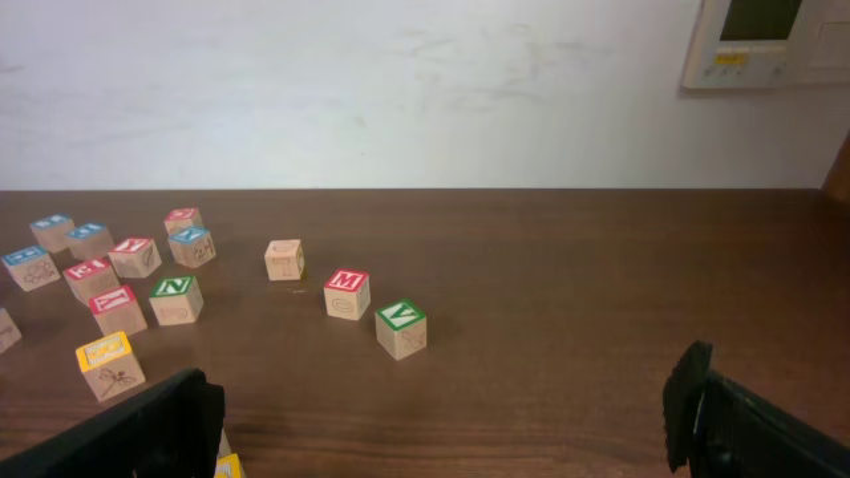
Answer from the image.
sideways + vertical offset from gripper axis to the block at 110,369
22.0 cm to the left, 13.9 cm down

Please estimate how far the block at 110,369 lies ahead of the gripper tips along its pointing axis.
Approx. 16.2 cm

